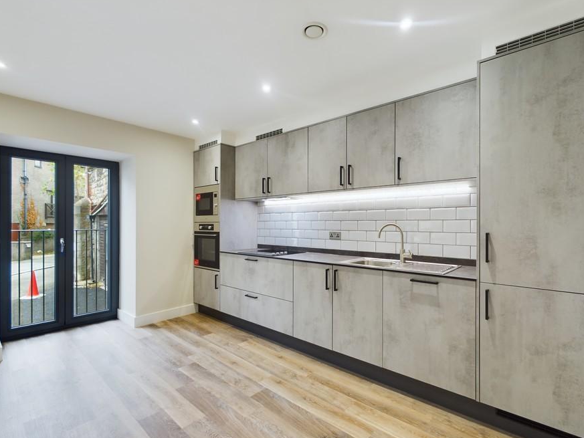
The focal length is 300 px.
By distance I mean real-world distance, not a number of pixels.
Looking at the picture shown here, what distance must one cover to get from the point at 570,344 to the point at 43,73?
4206 mm

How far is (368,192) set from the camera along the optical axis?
2.98 m

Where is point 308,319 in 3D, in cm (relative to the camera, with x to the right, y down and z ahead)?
(17, 98, 290)

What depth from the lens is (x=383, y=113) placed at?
8.52 ft

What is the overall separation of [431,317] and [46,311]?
14.0 feet

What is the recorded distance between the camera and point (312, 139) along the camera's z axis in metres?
3.19

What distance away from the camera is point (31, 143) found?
11.0 ft

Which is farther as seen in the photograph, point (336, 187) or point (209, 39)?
point (336, 187)

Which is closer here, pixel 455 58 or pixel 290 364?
pixel 455 58

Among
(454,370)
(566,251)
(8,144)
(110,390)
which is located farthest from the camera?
(8,144)

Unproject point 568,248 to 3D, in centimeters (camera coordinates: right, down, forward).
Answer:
(154, 16, 158)

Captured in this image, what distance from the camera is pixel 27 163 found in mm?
3566

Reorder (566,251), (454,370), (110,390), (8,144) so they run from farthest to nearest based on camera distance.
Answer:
1. (8,144)
2. (110,390)
3. (454,370)
4. (566,251)

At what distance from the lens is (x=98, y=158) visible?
4070mm

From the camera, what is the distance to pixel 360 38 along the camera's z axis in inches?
79.9

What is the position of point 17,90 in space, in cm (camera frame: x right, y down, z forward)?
(-258, -121, 295)

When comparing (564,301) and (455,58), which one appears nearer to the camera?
(564,301)

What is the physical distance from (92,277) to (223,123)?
2667 mm

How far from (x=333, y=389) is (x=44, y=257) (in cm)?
360

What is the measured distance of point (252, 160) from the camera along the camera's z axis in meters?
3.90

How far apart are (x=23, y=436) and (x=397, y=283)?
2635 millimetres

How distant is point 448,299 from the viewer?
201 cm

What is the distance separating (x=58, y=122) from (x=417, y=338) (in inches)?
162
